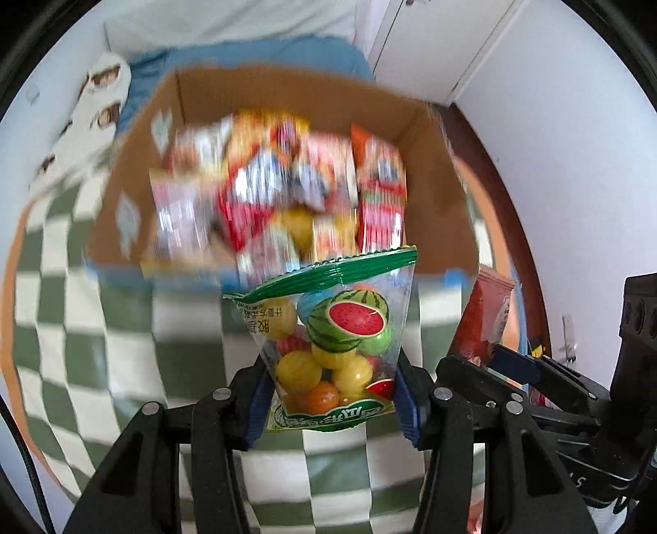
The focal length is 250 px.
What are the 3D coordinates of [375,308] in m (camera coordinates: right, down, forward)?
(0.015, 0.011, 0.086)

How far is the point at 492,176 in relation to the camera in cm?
161.5

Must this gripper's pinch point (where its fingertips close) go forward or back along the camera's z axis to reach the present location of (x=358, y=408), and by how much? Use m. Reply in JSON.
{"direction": "back", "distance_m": 0.038}

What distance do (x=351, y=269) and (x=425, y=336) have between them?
0.260 metres

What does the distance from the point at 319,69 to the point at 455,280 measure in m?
1.162

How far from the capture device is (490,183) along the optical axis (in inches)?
62.21

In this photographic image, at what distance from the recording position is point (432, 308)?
312 millimetres

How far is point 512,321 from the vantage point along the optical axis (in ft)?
1.111

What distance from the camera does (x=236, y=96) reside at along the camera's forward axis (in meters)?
0.229

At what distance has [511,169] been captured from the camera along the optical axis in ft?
4.717

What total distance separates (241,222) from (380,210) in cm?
15.6

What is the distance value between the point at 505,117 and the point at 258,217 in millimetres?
2133

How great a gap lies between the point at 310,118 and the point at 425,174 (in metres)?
0.165

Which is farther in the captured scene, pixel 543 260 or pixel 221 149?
pixel 543 260

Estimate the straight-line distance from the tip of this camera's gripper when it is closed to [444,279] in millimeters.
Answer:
166

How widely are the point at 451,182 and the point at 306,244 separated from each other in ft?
0.560

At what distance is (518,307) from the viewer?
357mm

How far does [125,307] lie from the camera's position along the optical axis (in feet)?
0.684

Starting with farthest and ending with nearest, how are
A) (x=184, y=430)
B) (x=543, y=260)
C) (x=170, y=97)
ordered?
(x=543, y=260), (x=170, y=97), (x=184, y=430)

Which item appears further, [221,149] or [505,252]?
[505,252]

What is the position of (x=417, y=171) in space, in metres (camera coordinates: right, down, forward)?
(0.109, -0.136, 0.289)

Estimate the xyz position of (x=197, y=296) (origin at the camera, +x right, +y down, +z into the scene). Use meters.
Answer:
(-0.141, 0.019, 0.235)

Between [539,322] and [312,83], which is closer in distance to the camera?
[312,83]

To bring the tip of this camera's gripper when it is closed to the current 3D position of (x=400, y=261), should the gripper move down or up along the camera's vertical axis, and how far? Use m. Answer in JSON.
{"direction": "up", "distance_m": 0.040}

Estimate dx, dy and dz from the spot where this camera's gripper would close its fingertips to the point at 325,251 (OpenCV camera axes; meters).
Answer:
(-0.007, -0.061, 0.118)

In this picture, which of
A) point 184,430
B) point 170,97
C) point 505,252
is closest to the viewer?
point 184,430

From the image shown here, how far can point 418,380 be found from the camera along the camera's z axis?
88mm
